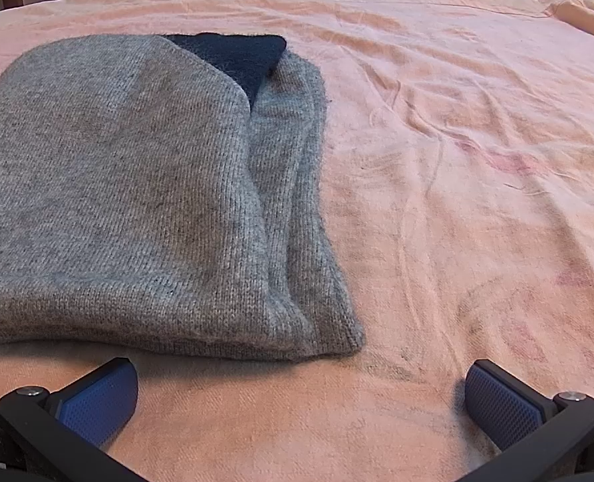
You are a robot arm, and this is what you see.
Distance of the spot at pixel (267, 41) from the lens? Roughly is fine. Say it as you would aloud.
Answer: eleven inches
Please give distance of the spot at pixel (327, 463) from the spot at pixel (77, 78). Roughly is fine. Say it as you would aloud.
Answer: nine inches
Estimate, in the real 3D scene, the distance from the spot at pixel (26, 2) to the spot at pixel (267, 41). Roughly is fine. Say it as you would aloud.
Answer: sixty-one inches
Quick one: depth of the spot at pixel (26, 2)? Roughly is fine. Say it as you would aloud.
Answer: fifty-three inches
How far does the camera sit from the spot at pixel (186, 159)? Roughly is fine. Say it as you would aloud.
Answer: seven inches
